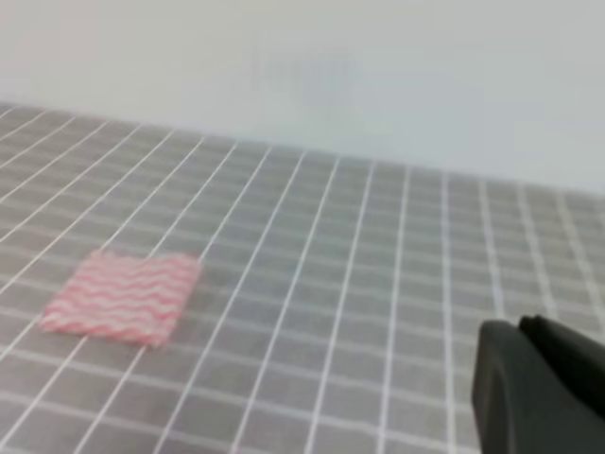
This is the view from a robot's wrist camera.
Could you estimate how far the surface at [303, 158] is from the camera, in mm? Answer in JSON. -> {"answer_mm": 736}
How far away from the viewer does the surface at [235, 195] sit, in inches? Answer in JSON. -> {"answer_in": 25.7}
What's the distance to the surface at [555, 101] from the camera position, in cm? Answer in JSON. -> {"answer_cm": 64.7}
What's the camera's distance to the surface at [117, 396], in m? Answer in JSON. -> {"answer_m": 0.417}
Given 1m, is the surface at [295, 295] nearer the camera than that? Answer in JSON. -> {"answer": true}
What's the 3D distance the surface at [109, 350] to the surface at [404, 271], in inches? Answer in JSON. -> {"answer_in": 11.0}
